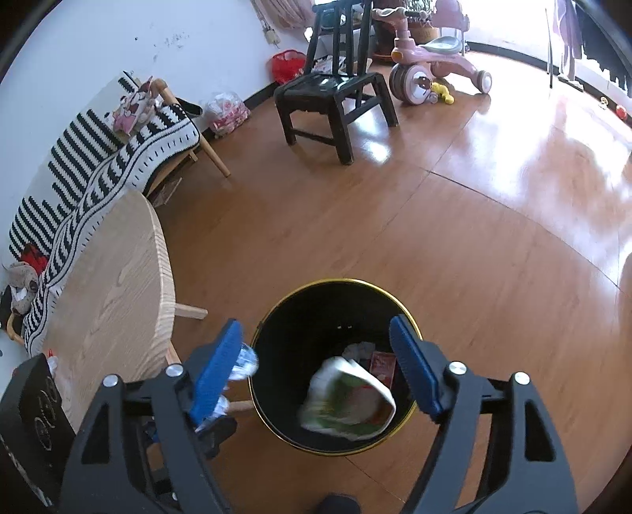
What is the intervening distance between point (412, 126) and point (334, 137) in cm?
40.7

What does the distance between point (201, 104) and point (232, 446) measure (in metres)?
2.030

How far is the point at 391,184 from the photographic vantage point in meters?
0.772

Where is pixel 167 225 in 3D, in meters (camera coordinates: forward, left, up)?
(1.172, 0.851, 0.184)

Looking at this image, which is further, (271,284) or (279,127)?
(279,127)

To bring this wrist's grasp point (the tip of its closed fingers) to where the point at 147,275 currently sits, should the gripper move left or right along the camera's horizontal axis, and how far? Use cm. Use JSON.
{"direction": "left", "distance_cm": 18.3}

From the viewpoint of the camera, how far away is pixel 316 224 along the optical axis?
0.786m

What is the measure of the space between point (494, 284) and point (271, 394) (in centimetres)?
57.1

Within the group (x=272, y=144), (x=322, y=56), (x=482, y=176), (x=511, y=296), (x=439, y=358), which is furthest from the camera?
(x=322, y=56)

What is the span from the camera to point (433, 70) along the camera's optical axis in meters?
0.958

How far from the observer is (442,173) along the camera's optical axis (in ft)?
2.383

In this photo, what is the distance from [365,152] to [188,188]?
3.516 feet

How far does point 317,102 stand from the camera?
30.34 inches

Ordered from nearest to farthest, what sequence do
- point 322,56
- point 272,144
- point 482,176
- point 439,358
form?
point 439,358 < point 482,176 < point 272,144 < point 322,56

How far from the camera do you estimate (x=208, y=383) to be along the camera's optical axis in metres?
0.072

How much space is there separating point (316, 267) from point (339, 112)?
545 mm

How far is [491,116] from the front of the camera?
2.666ft

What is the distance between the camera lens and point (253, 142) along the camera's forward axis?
130.4 cm

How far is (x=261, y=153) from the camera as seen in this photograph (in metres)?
1.183

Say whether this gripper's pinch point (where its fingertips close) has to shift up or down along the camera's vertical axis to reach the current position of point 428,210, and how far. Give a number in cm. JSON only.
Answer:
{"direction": "up", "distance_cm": 18.1}

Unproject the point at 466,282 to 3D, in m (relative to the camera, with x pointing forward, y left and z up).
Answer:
(0.528, -0.377, -0.060)

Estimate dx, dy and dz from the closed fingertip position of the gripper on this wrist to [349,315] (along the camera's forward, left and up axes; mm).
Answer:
(322, -61, -72)

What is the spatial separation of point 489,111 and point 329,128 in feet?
2.905

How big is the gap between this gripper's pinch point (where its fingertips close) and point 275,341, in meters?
0.297

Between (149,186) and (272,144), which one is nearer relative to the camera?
(149,186)

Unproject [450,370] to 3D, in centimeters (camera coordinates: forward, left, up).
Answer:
(6.7, -4.6, -3.8)

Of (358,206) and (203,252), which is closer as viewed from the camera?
(358,206)
